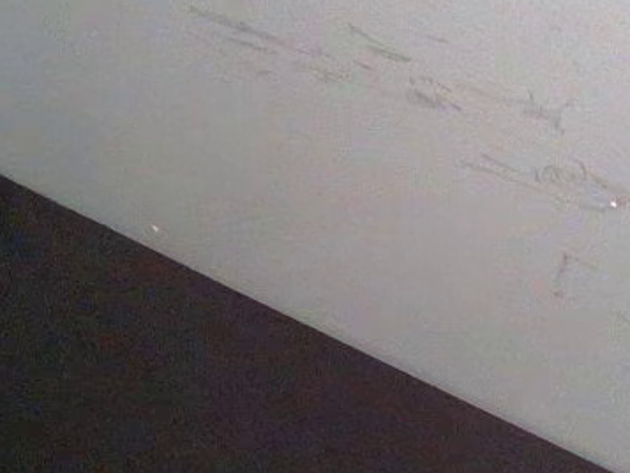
Prompt: Would you say pixel [142, 240] or pixel [495, 274] is farther from the camera?
Response: pixel [142, 240]

Prompt: What distance is pixel [316, 29] from the camera at?
Response: 41.0 cm

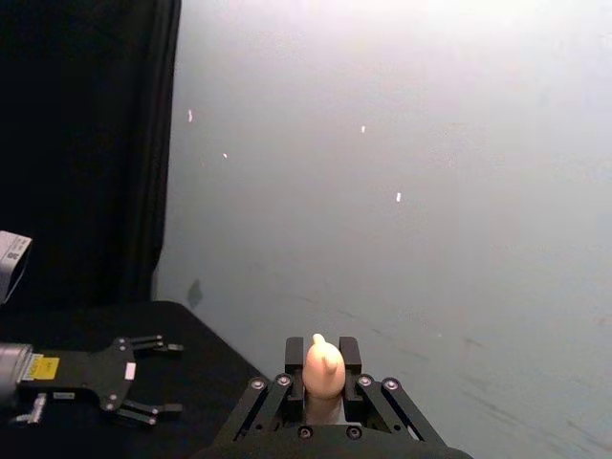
Prompt: Would you say pixel [276, 48] or pixel [570, 35] is farther from the camera?
Response: pixel [276, 48]

Prompt: What distance is pixel [588, 261] from the camera at?
Response: 34.3 cm

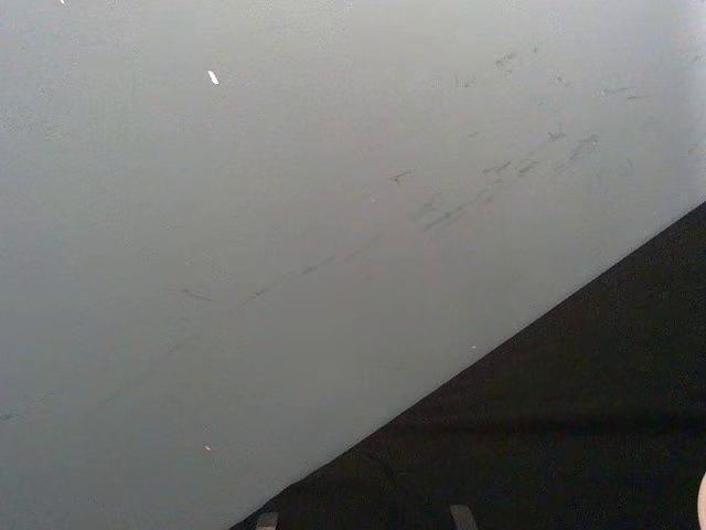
Prompt: Would you say pixel [86, 54] or pixel [395, 239] is farther from the camera?
Response: pixel [395, 239]

Prompt: What distance is pixel [551, 156] from the camera at?
Response: 48.2 cm

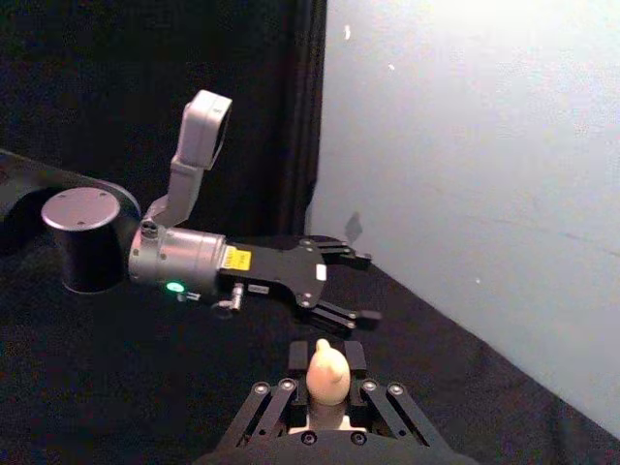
Prompt: Would you say pixel [437, 116] or pixel [290, 217] is farther from the camera?
Response: pixel [290, 217]

Prompt: What distance is pixel [283, 199] from the camera at?
Response: 98.2 cm

